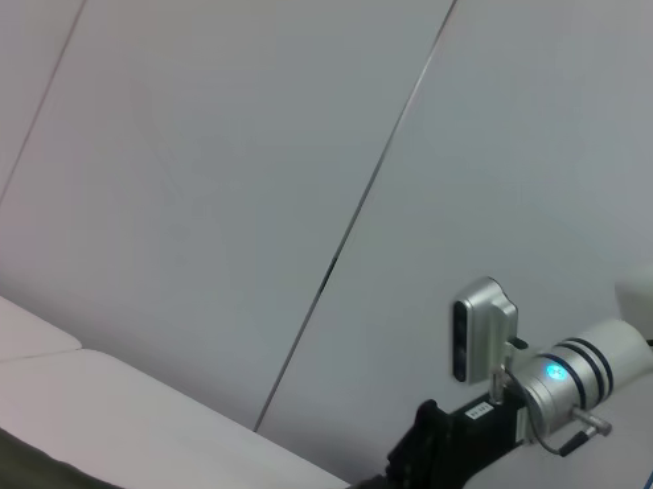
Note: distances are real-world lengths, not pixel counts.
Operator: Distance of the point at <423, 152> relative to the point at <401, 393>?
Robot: The distance is about 24.8 cm.
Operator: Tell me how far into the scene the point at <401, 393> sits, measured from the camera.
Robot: The camera is 82.2 cm from the point at <401, 393>.
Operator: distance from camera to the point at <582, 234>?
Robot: Roughly 78.9 cm from the viewpoint.
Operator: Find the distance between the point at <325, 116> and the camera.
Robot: Looks like 84.6 cm.
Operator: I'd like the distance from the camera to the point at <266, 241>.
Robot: 85.6 cm or so.
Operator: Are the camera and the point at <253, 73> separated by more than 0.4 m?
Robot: Yes
